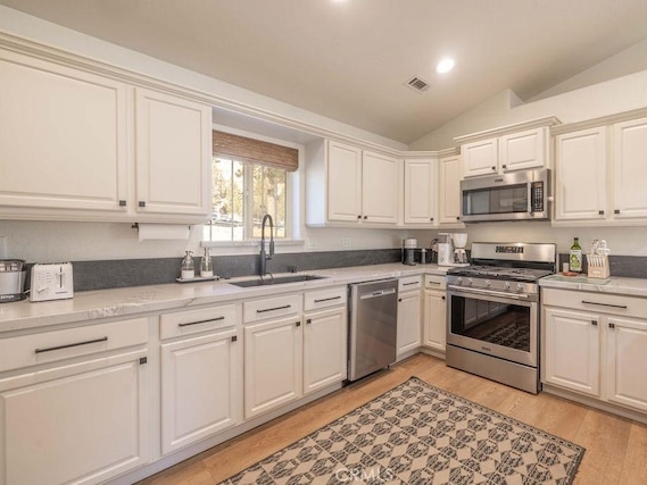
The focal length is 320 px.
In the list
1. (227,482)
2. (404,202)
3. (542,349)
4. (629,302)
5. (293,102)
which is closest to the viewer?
(227,482)

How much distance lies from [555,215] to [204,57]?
122 inches

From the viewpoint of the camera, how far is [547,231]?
299 centimetres

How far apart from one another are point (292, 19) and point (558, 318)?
9.51ft

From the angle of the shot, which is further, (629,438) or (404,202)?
(404,202)

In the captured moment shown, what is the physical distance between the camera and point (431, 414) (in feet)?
7.32

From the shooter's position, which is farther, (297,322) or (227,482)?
(297,322)

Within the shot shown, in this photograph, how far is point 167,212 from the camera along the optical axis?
80.9 inches

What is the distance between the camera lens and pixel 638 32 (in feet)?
8.07

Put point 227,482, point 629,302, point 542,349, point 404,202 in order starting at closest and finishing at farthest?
point 227,482 → point 629,302 → point 542,349 → point 404,202

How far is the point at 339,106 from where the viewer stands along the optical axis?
124 inches

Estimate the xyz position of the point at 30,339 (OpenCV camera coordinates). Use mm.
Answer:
(-1223, 404, 1405)

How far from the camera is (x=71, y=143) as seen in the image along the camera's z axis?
68.6 inches

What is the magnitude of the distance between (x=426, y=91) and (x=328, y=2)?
4.73 feet

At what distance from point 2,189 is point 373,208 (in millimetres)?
2693

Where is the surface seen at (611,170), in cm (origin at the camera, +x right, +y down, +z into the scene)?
(228, -57, 242)

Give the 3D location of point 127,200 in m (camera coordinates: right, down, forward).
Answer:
(-1.13, -0.24, 1.92)

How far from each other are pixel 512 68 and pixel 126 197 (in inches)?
129

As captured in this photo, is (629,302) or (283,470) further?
(629,302)

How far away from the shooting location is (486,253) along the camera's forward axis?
3298 mm

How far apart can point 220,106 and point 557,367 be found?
316 centimetres

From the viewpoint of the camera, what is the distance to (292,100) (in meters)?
2.94

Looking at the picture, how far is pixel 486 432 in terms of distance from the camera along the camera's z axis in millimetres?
2014
